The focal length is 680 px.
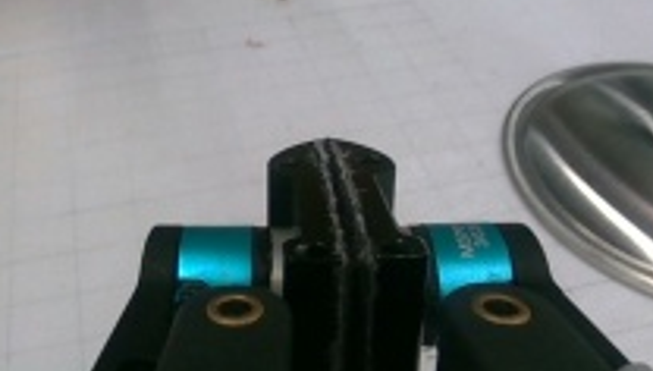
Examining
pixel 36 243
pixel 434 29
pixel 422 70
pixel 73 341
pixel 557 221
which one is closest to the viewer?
pixel 73 341

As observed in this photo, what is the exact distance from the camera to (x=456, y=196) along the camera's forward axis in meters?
0.275

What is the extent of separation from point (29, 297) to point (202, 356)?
0.192 m

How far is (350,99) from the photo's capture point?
0.317 metres

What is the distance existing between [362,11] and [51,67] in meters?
0.167

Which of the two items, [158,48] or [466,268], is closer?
[466,268]

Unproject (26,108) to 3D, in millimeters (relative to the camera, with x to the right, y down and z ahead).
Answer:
(-138, -35, 300)

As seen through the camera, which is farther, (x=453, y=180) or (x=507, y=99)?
(x=507, y=99)

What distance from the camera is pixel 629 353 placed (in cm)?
22.9

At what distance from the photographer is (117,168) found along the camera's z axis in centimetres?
27.6

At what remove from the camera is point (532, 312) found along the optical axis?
0.224 feet

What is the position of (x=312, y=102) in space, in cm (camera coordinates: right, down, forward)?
(-0.7, -3.8, 31.5)

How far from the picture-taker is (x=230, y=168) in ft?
0.917

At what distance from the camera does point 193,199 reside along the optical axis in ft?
0.871

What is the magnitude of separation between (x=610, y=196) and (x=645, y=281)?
39mm

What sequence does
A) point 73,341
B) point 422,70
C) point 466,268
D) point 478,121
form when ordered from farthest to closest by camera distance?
point 422,70, point 478,121, point 73,341, point 466,268

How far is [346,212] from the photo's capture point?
83mm

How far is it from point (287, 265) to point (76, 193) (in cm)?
21.2

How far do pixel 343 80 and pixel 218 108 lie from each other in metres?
0.063

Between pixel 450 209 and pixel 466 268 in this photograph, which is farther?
pixel 450 209

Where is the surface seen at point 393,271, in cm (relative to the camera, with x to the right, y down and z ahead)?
(0.7, 0.9, 7.4)

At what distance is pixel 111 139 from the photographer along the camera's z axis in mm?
288

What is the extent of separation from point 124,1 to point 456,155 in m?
0.206
